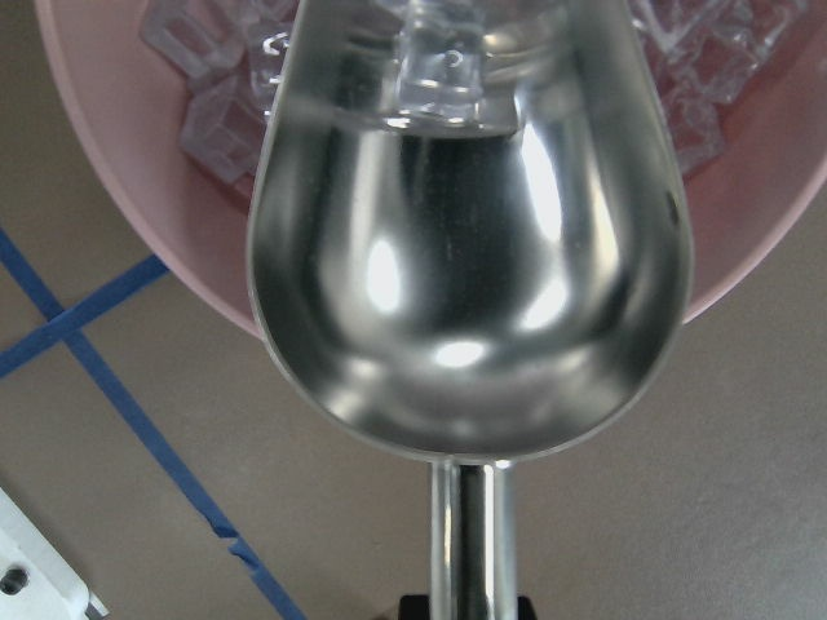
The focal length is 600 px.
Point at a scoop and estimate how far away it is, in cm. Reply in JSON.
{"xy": [469, 248], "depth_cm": 13.4}
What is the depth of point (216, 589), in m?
0.301
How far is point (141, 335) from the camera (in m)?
0.265
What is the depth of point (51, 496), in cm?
28.8
